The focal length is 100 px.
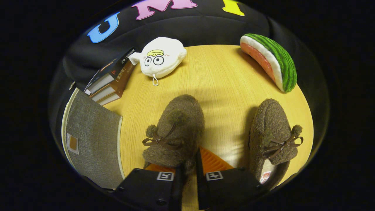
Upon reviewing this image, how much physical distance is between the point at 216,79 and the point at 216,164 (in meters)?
0.234

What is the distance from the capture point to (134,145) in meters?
0.190

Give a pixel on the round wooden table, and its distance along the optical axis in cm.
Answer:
(223,75), 25.1 cm

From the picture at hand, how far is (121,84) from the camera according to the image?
0.991 feet

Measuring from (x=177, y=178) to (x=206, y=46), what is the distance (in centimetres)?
57.8

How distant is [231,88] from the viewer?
222 mm

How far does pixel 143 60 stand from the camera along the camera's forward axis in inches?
9.20

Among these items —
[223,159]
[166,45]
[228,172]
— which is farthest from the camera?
[166,45]

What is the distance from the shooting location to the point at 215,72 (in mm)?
265

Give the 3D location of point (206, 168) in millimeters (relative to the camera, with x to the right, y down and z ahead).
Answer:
(16, 69, 80)

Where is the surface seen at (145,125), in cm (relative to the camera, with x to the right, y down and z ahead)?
(-10.9, 4.5, 21.5)

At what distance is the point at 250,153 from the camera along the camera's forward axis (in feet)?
0.363

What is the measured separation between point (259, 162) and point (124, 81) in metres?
0.486

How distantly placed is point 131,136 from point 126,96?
0.592ft

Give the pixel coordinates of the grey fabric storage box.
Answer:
[94,137]

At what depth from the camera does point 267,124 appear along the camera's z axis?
104 millimetres

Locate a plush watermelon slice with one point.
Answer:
(272, 64)

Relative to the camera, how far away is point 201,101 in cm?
21.9

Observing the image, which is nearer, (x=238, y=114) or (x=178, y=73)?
(x=238, y=114)

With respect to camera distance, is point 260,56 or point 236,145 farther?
point 260,56
